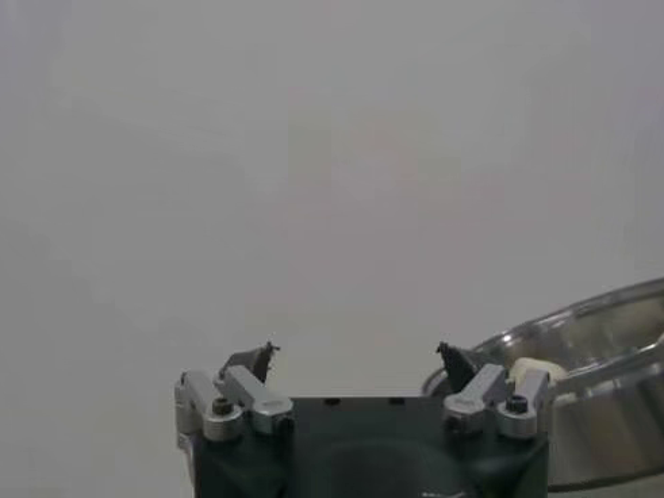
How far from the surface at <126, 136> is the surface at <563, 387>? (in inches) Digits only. 28.8
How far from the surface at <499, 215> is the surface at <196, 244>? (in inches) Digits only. 21.3
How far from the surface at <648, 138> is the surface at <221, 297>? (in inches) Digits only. 35.8
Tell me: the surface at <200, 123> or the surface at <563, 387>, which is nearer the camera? surface at <563, 387>
